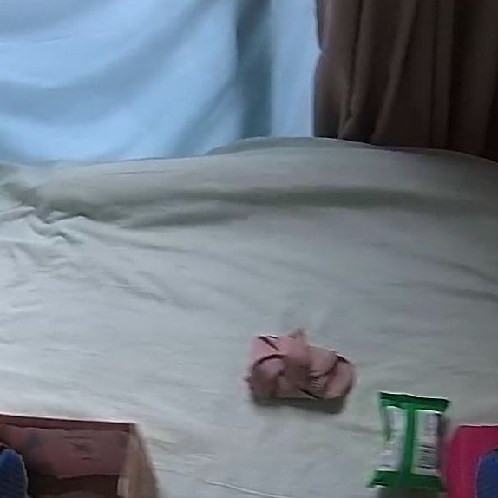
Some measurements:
Carrying the cardboard box at pixel [65, 455] to the pink cloth at pixel [287, 365] means a horizontal move to the right in the frame.
Since the pink cloth at pixel [287, 365] won't move, the green packet at pixel [412, 420] must go to the left in the image to meet it.
The pink cloth at pixel [287, 365] is the target; the vertical direction the cardboard box at pixel [65, 455] needs to travel in the image is up.
